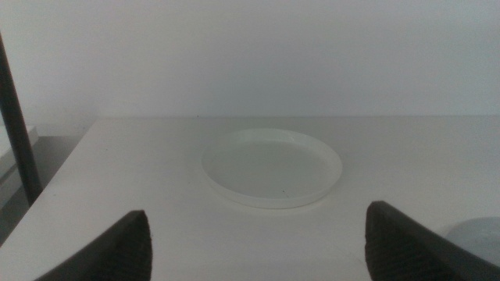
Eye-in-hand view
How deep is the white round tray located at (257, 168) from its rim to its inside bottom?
1.6 centimetres

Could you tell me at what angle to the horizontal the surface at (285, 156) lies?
1°

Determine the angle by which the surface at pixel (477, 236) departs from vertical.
72°

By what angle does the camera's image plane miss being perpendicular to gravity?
64°

